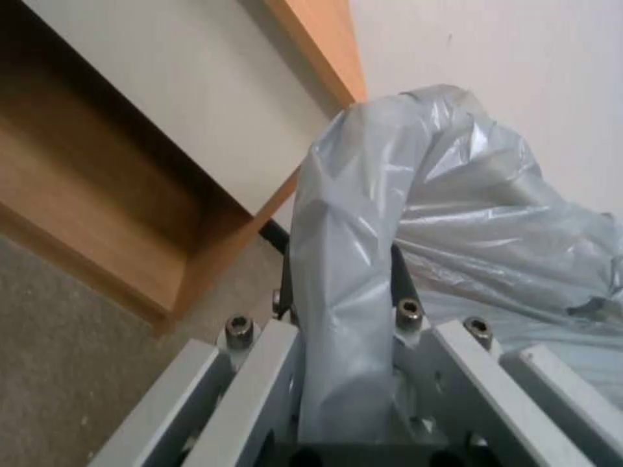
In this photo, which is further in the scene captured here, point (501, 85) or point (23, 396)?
point (501, 85)

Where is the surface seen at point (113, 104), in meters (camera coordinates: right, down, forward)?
(-0.371, -0.181, 0.588)

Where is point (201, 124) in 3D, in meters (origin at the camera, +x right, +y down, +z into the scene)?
(-0.105, -0.077, 0.301)

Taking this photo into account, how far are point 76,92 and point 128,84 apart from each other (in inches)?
14.18

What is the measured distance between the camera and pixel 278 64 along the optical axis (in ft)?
0.867

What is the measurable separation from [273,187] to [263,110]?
67 millimetres

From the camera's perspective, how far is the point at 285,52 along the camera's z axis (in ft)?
0.843

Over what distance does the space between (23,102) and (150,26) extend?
0.364 m

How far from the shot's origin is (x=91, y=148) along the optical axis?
20.47 inches

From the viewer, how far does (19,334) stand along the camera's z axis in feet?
1.383

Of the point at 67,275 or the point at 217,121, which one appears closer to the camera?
the point at 217,121

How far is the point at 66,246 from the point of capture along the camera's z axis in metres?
0.437

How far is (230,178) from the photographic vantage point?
33.3 centimetres

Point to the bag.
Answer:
[351,274]

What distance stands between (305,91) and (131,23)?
0.147 metres

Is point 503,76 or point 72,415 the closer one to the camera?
point 72,415

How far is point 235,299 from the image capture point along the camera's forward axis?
0.733 m

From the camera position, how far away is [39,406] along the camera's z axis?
41.1 cm
